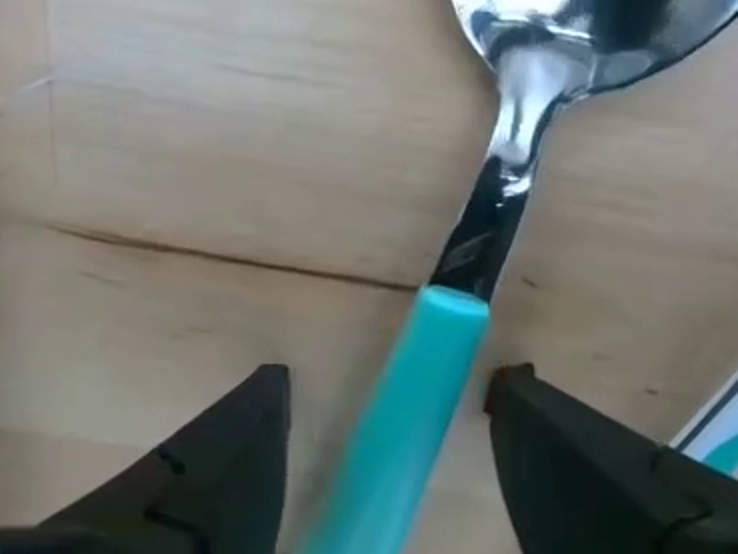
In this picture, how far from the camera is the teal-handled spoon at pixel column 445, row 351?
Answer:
approximately 92 mm
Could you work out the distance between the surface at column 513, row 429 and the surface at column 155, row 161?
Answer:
approximately 65 mm
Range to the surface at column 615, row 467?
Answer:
approximately 70 mm
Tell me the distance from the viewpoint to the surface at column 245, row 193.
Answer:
approximately 95 mm
